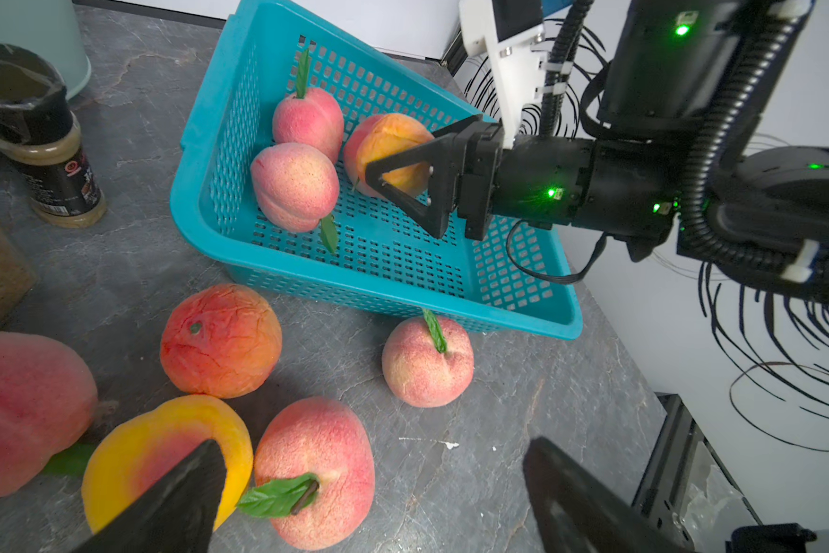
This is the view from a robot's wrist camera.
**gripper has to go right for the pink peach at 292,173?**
No

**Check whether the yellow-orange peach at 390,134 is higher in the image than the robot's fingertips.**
Yes

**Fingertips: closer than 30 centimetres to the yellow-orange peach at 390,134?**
Yes

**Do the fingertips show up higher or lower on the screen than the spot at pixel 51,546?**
Higher

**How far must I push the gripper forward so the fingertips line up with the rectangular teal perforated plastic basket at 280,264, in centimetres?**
Approximately 10.2 centimetres

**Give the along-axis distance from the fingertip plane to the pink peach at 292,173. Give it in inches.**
Approximately 7.8 inches

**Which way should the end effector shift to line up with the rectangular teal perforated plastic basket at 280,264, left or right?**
Left

